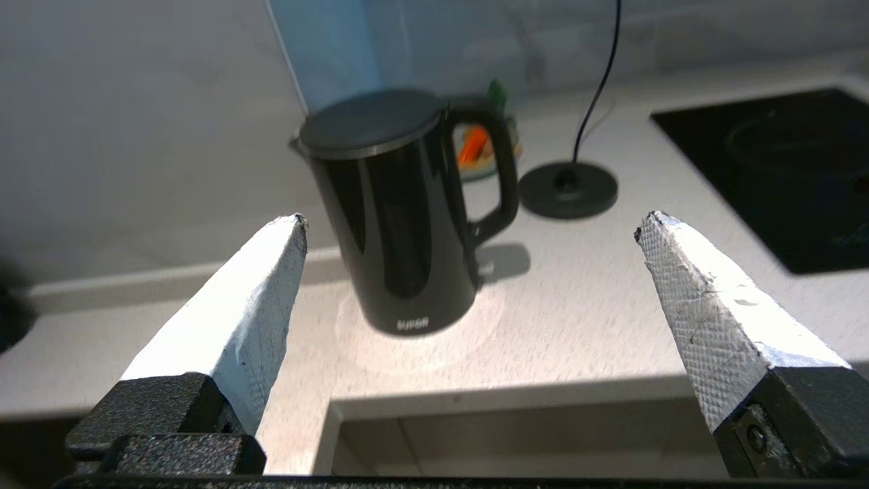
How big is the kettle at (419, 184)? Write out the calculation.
Real span ≈ 24.4 cm
Edge pixels: (379, 91), (471, 304)
Apparent span = √((471 - 379)² + (304 - 91)²) = 232 px
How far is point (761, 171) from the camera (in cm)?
59.1
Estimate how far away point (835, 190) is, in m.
0.535
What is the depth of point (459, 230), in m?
0.443
